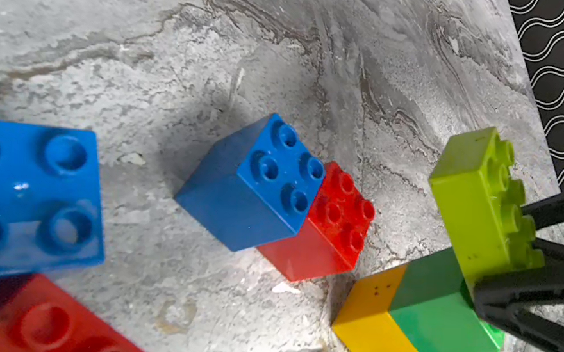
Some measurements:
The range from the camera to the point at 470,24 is 0.47 metres.
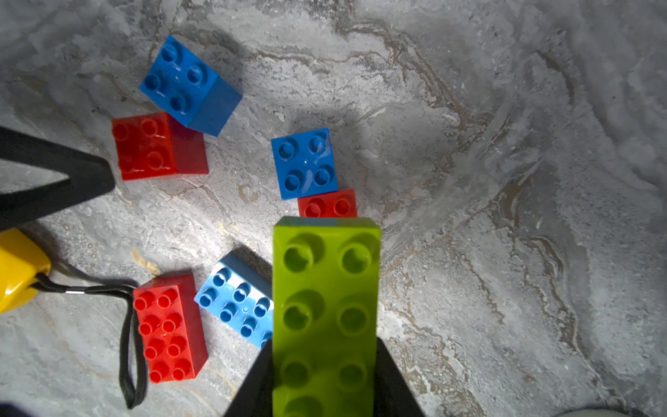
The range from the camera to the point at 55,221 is 0.18 metres.
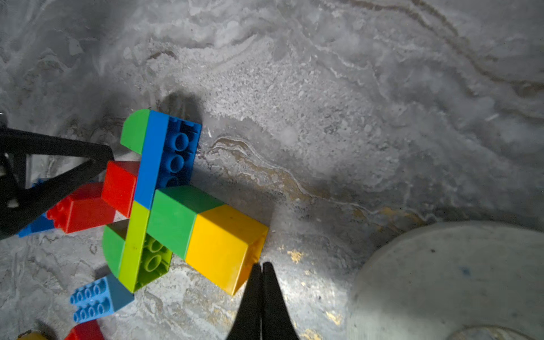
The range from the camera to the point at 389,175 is 0.11 metres.
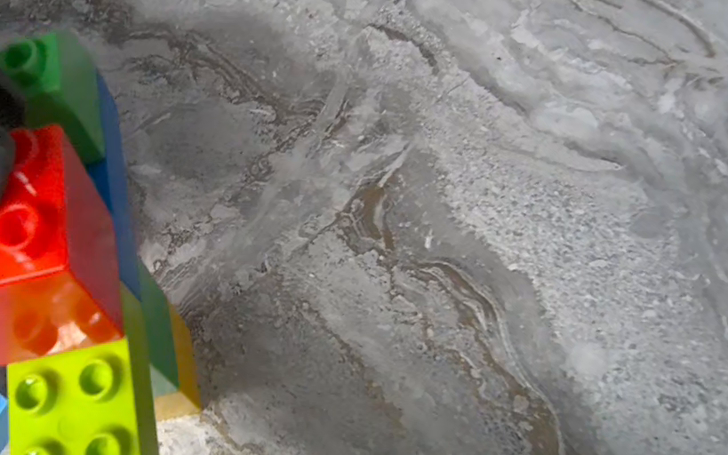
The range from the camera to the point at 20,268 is 0.10 metres.
